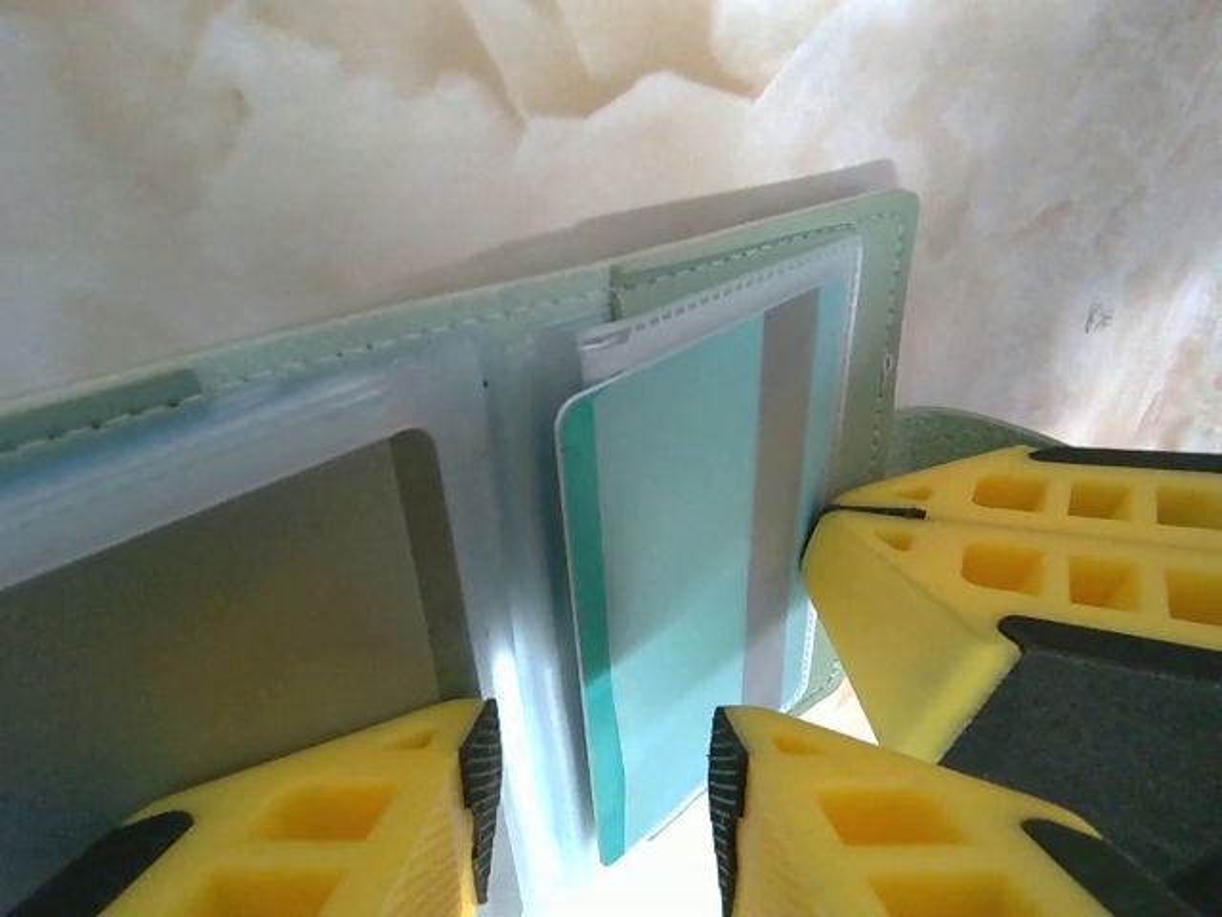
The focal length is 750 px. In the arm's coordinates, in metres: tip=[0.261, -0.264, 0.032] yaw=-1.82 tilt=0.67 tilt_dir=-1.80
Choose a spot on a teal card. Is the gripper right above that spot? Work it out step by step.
Teal card: pixel (669, 575)
Going straight down, the gripper lands at: (549, 686)
Offset right in the image ≈ 0.020 m
Offset up in the image ≈ 0.010 m
Image right, in the arm's axes = (cos(yaw), sin(yaw)) = (cos(-1.82), sin(-1.82)) = (-0.247, -0.969)
Image up, in the arm's axes = (-sin(yaw), cos(yaw)) = (0.969, -0.247)
Move = offset right * image right + offset up * image up = 0.020 * (-0.247, -0.969) + 0.010 * (0.969, -0.247) = (0.005, -0.022) m
Target = tip + move = (0.261, -0.264) + (0.005, -0.022) = (0.266, -0.286) m
Length of the move = sqrt(0.005^2 + (-0.022)^2) = 0.023 m
Lined up (within 0.02 m)? 0.023 >= 0.02, so no
